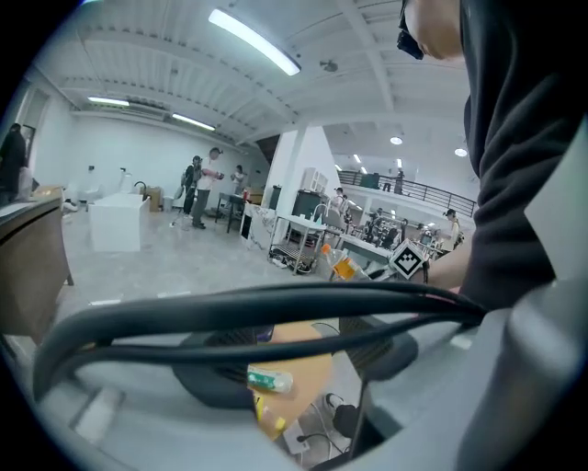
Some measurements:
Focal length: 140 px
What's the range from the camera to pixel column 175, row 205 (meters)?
3.43 m
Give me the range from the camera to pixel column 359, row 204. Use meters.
6.65 m
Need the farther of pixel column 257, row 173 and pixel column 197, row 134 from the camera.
pixel column 257, row 173
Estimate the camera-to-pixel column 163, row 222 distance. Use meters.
2.31 m
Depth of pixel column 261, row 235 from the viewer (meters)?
2.43 m
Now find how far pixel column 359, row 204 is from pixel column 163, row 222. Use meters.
7.67 m
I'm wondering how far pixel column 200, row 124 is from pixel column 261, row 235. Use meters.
3.16 m
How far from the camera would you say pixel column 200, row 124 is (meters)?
2.45 m
